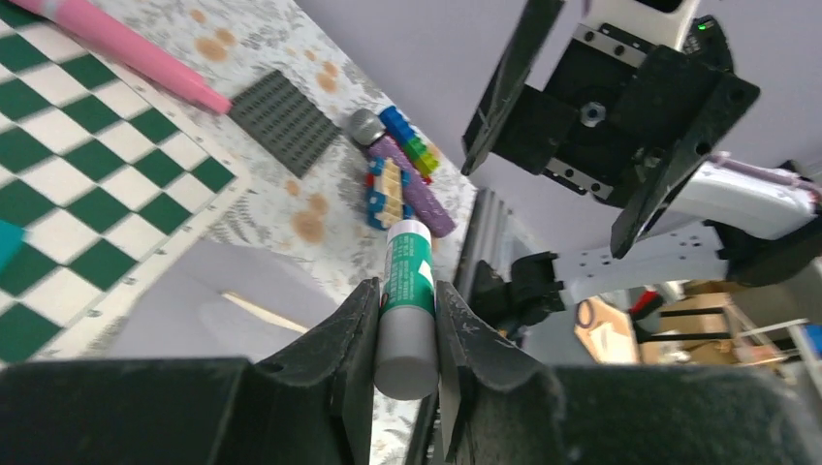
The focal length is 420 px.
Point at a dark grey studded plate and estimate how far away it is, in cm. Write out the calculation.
Location: (275, 113)
Edges: (248, 88), (319, 156)
Size in pixels = sqrt((319 - 248)^2 + (156 - 88)^2) = 98 px
Actual size ≈ 12.5 cm
Depth = focal length * actual size / size in pixels = 420 * 12.5 / 98 = 53.6 cm
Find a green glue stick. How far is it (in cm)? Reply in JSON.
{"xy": [406, 365], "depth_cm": 11.6}
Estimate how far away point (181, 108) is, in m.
0.466
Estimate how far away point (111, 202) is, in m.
0.373
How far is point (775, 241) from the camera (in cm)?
44.3
